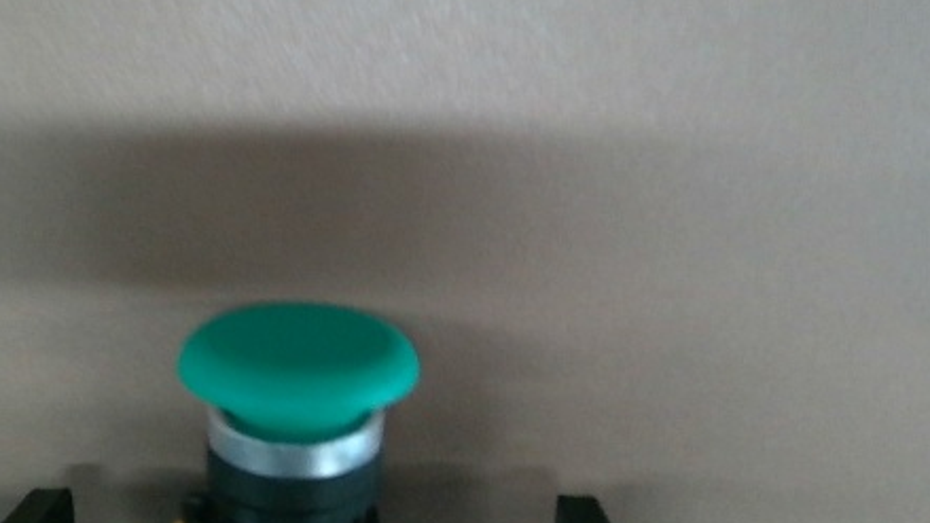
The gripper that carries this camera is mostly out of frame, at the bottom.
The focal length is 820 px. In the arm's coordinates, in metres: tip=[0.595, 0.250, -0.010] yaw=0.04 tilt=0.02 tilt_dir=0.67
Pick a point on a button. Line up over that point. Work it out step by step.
Button: pixel (297, 365)
Going straight down, the gripper lands at: (322, 515)
Offset right in the picture ≈ -0.002 m
Offset up in the picture ≈ 0.039 m
Picture right, in the arm's axes = (cos(yaw), sin(yaw)) = (cos(0.04), sin(0.04)) = (0.999, 0.040)
Picture up, in the arm's axes = (-sin(yaw), cos(yaw)) = (-0.040, 0.999)
Move = offset right × picture right + offset up × picture up = -0.002 × (0.999, 0.040) + 0.039 × (-0.040, 0.999) = (-0.004, 0.039) m
New position = tip + move = (0.595, 0.250) + (-0.004, 0.039) = (0.591, 0.289) m
Distance to move = √((-0.004)² + 0.039²) = 0.039 m
Already lined up (within 0.02 m)? 0.039 ≥ 0.02, so no
